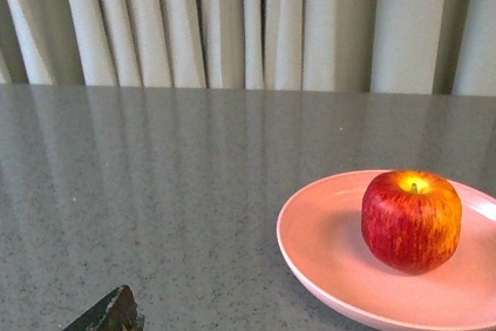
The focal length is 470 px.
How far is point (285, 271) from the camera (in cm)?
34.3
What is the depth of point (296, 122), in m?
0.616
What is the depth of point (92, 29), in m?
0.680
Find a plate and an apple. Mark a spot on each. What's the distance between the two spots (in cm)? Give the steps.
Plate: at (494, 281), depth ~ 32.7 cm
Apple: at (412, 220), depth ~ 30.5 cm
Gap in the image plane ~ 7.8 cm
Depth gap = 32.7 - 30.5 = 2.2 cm
Distance = sqrt(gap in the image plane**2 + depth gap**2) = sqrt(7.8**2 + 2.2**2) = 8.1 cm
